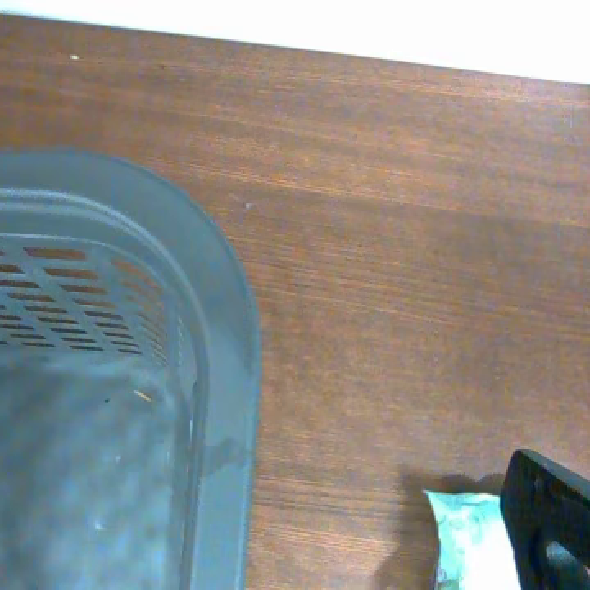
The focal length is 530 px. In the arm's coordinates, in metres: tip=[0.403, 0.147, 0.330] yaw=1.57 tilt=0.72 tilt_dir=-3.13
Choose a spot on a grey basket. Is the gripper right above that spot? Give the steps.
Grey basket: pixel (208, 328)
Where the gripper would land: (241, 468)
Offset right in the picture ≈ -0.011 m
Offset up in the picture ≈ 0.042 m
Picture right, in the arm's axes = (cos(yaw), sin(yaw)) = (cos(1.57), sin(1.57)) = (0.001, 1.000)
Picture up, in the arm's axes = (-sin(yaw), cos(yaw)) = (-1.000, 0.001)
Move = offset right · picture right + offset up · picture up = -0.011 · (0.001, 1.000) + 0.042 · (-1.000, 0.001) = (-0.042, -0.011) m
Target = tip + move = (0.403, 0.147) + (-0.042, -0.011) = (0.361, 0.136) m
Length of the move = √((-0.042)² + (-0.011)²) = 0.043 m
Lined up (within 0.02 m)? 0.043 ≥ 0.02, so no
